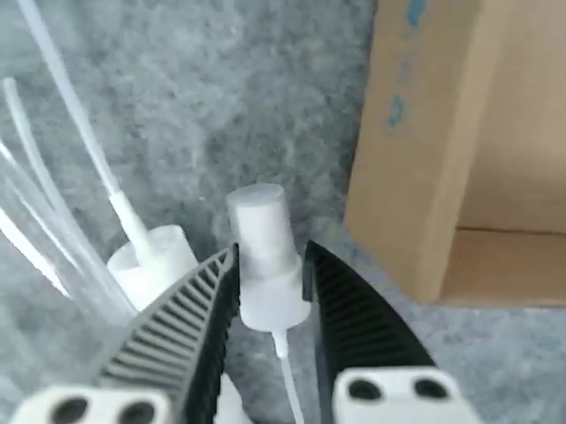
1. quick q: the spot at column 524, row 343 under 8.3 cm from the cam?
No
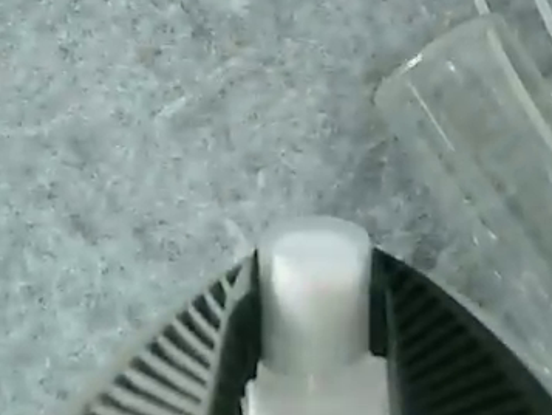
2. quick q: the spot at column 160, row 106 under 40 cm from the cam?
Yes
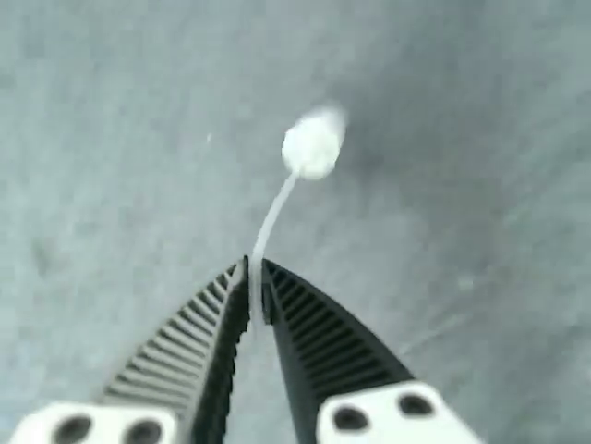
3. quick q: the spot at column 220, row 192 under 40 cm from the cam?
Yes
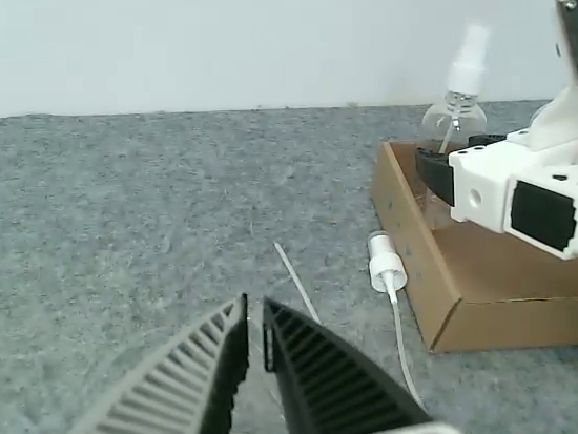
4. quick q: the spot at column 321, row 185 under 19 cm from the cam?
No
